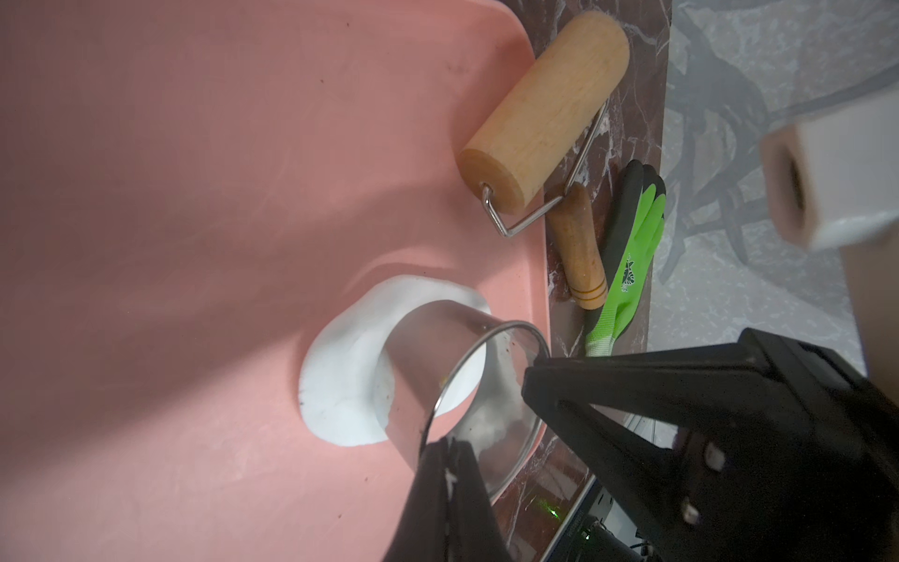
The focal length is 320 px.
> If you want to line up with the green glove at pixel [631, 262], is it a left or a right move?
Right.
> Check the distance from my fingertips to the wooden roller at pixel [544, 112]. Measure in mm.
Roughly 136 mm.
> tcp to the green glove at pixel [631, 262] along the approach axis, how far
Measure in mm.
241 mm in the pointing direction.
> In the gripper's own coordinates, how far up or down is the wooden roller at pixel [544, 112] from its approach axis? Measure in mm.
Go 87 mm up.
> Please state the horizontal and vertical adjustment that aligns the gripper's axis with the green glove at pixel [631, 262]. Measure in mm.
The gripper should go 195 mm right and 46 mm down.
